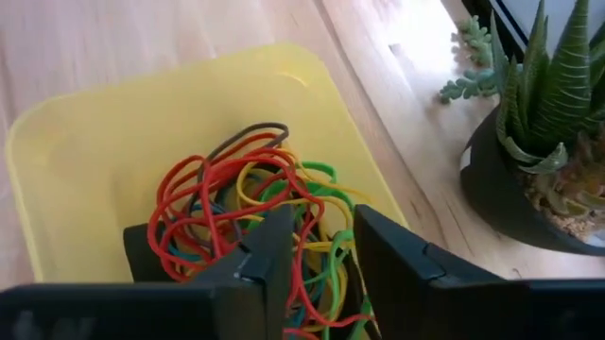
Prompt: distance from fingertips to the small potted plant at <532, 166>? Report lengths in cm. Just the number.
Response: 10.3

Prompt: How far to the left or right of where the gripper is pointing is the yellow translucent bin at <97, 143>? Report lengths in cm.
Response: left: 12.8

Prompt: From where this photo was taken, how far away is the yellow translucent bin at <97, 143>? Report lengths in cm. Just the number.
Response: 17.7

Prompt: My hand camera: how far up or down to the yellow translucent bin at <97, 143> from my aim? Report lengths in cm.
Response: up: 0.7

